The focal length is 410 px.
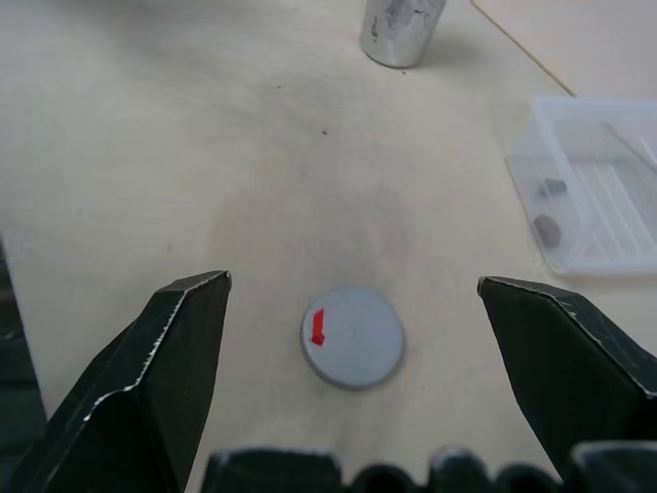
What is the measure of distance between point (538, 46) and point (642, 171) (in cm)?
14.7

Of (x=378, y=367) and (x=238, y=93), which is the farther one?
(x=238, y=93)

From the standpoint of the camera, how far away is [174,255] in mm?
211

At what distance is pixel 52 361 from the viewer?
7.03 inches

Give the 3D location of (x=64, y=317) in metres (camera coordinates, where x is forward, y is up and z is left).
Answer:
(0.189, -0.033, 0.122)

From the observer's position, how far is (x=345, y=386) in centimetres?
18.9

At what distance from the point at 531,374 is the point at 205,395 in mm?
67

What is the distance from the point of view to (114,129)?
9.67 inches

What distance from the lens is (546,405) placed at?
0.253 feet

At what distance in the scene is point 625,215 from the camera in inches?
10.41

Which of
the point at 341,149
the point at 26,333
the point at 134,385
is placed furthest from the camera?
the point at 341,149

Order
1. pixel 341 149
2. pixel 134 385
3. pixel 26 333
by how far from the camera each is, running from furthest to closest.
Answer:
pixel 341 149
pixel 26 333
pixel 134 385

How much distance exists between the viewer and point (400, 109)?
0.288 metres

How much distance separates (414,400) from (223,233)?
0.129 metres

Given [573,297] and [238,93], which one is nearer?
[573,297]

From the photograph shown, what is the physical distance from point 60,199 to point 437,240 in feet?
0.697

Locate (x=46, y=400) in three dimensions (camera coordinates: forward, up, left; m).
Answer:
(0.170, -0.065, 0.117)

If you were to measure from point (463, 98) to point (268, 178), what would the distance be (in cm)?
16.9

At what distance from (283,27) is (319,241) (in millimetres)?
194

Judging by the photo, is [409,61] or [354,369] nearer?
[354,369]

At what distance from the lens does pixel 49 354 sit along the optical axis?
180mm

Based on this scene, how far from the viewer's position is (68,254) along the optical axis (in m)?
0.204

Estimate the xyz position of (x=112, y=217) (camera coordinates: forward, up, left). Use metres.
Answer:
(0.217, 0.016, 0.113)
